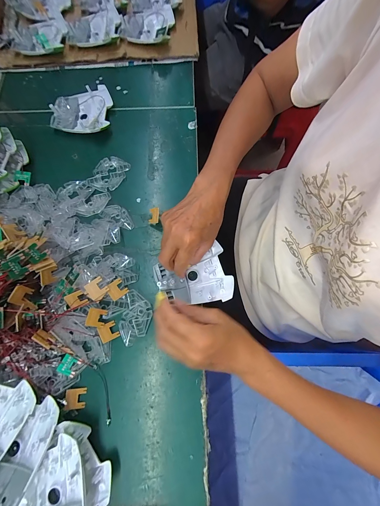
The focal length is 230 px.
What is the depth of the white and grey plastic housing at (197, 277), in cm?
34.5
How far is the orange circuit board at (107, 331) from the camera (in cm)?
33.1
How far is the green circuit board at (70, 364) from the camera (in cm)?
31.4
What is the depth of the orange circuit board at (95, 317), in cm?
32.7
